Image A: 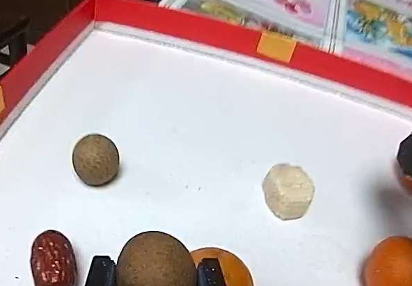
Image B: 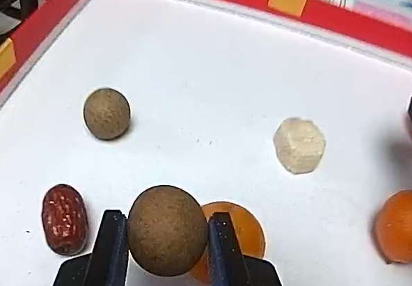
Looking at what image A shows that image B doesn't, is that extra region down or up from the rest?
up

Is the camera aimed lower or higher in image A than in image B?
higher

